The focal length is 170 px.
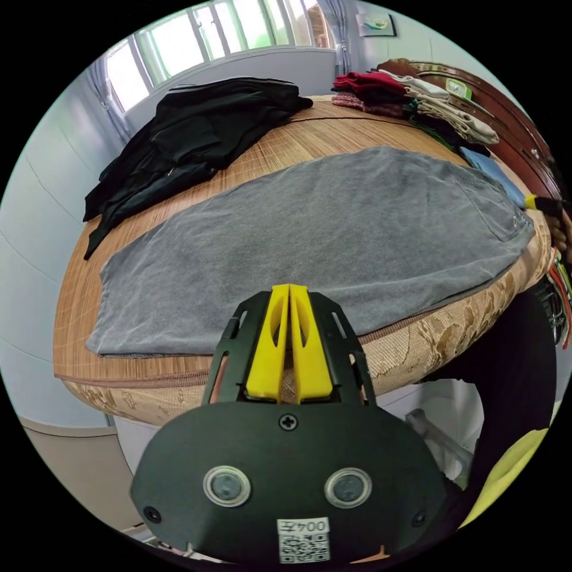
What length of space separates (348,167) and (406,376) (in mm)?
461

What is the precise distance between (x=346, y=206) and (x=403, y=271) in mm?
166

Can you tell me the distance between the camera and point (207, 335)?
22.4 cm

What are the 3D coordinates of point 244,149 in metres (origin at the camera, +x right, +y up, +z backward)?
(-0.170, 0.552, -0.508)

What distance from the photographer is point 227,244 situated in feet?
0.97

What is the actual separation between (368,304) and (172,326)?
1.018ft

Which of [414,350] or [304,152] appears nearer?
[414,350]

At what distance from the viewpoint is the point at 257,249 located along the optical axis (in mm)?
284

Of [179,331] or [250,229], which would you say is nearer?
[179,331]

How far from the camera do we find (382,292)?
0.727 ft

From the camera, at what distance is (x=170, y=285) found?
0.28 metres

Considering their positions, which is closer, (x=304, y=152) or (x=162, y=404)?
(x=162, y=404)

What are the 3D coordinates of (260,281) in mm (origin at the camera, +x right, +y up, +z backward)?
(-43, 15, -259)

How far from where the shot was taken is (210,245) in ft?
0.99

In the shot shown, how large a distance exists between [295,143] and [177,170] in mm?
450

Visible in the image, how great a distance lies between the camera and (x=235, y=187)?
13.85 inches

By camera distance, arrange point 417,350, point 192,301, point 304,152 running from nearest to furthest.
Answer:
point 417,350 → point 192,301 → point 304,152

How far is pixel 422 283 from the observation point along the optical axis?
21.1 centimetres

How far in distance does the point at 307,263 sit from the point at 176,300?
0.787 ft

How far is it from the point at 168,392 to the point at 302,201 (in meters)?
0.44

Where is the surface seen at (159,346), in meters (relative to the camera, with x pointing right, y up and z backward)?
(-0.204, -0.088, -0.214)

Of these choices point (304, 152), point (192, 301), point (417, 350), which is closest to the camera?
point (417, 350)

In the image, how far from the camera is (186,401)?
0.21 metres
